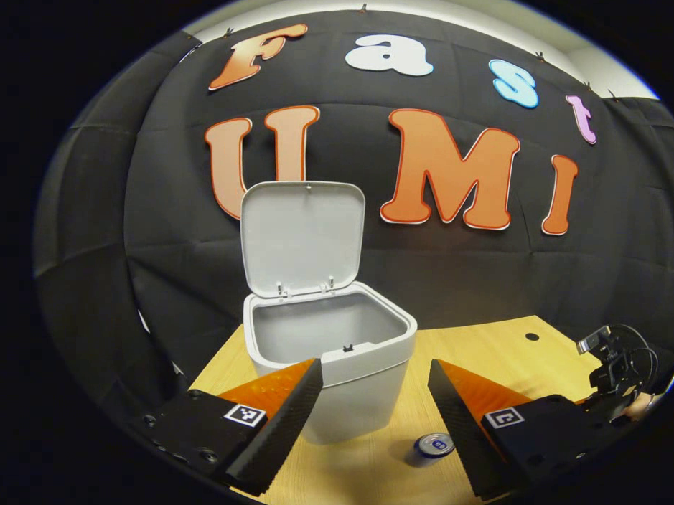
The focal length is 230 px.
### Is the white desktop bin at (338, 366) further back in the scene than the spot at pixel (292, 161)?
no

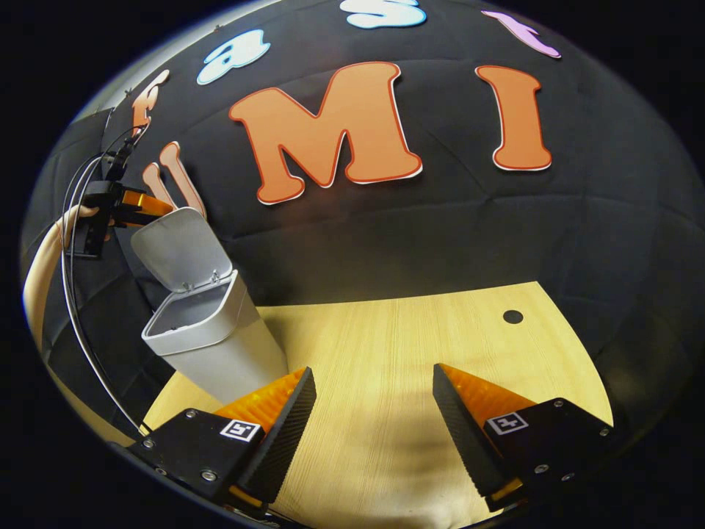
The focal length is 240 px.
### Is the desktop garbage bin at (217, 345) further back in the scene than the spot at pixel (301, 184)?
no

